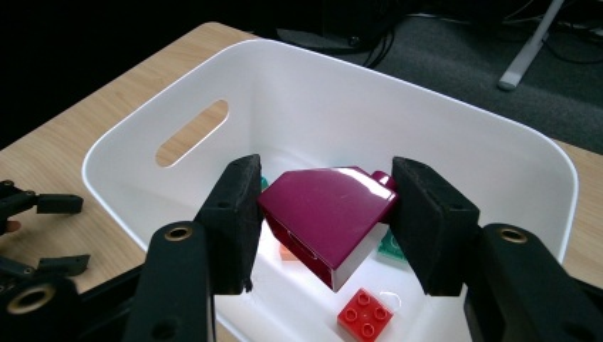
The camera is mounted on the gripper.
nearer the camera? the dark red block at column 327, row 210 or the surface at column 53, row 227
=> The dark red block at column 327, row 210.
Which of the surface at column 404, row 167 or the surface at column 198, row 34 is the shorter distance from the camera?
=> The surface at column 404, row 167.
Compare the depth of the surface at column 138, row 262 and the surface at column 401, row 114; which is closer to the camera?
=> The surface at column 401, row 114.
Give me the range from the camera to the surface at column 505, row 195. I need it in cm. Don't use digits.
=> Twenty-one centimetres.
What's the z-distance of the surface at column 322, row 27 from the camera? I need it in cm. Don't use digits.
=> One hundred fifty-nine centimetres.
